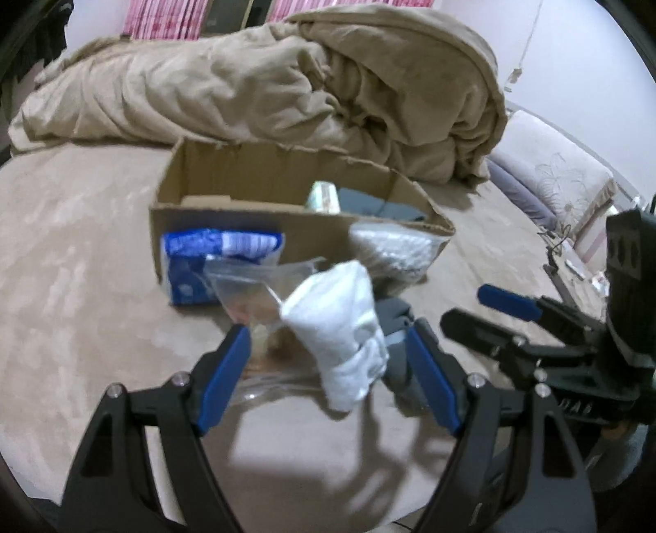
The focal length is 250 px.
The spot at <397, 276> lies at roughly 164 mm from the camera.
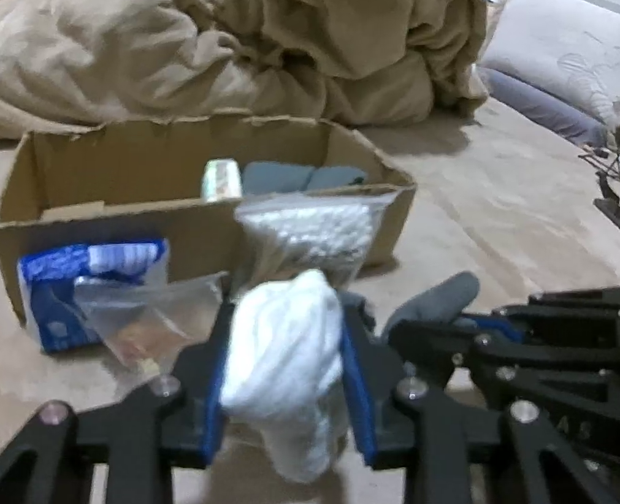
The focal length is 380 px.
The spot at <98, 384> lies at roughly 154 mm from the camera.
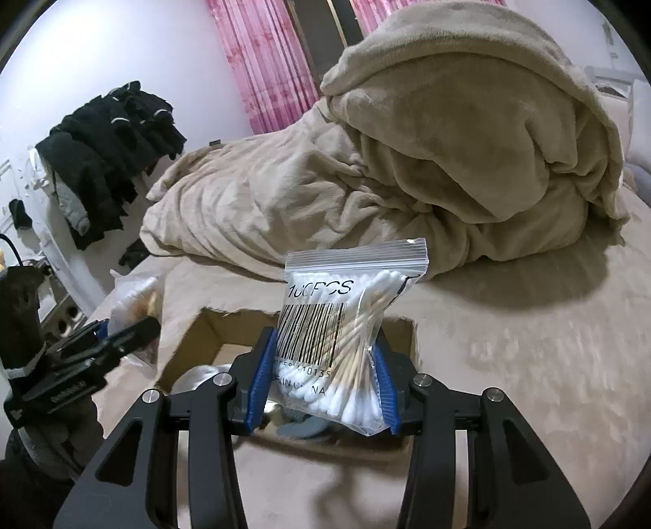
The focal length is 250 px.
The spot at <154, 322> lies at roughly 155 mm from the camera.
